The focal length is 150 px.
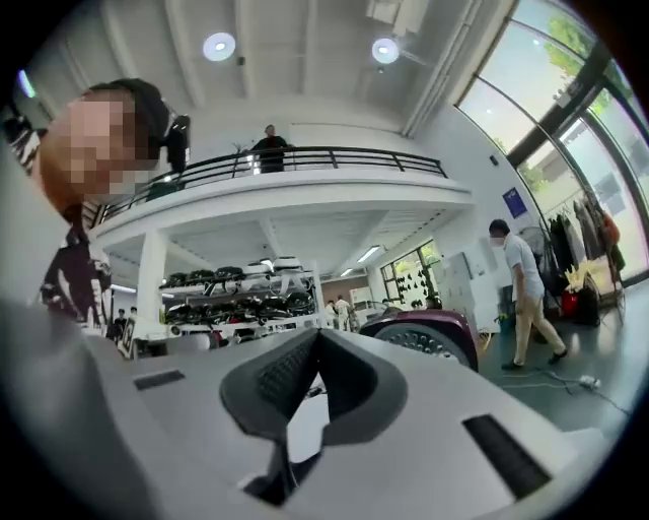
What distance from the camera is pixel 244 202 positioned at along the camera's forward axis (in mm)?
1664

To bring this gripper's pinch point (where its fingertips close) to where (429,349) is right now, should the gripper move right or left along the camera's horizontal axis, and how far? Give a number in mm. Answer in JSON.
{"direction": "right", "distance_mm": 210}

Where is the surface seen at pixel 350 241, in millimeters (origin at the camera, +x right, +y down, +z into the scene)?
(689, -363, 3825)

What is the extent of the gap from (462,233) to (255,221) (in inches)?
165.52

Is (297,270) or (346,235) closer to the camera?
(297,270)

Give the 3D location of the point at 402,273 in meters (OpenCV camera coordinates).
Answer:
(3.034, 0.698, 5.484)

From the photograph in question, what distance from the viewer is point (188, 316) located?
1386 millimetres

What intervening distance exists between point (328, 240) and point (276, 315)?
7.879 feet

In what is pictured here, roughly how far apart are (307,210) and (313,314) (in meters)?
1.232

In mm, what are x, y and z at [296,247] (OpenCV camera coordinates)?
(-632, -197, 3607)

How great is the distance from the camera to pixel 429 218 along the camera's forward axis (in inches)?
134.75

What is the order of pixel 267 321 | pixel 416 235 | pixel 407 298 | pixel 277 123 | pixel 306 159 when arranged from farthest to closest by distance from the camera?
pixel 407 298 > pixel 416 235 > pixel 277 123 > pixel 306 159 > pixel 267 321

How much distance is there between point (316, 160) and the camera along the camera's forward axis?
7.587 feet

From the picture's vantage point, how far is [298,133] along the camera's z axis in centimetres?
277.0

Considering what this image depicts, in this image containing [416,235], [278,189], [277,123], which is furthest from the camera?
[416,235]

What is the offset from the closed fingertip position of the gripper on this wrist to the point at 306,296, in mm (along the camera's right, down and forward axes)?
(-177, 401, 1572)

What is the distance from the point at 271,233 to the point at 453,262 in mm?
3678

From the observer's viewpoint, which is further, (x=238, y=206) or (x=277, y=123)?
(x=277, y=123)

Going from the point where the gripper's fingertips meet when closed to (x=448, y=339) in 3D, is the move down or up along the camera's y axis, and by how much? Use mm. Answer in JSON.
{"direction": "down", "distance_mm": 91}

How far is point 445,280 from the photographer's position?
2877 millimetres

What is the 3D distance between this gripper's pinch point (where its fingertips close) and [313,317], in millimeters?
1463

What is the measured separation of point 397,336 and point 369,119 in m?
4.623

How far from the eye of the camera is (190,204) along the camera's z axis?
61.55 inches

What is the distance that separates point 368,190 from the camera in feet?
6.366

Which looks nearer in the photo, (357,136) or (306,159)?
(306,159)

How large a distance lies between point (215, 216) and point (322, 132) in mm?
2879

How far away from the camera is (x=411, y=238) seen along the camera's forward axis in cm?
440.1
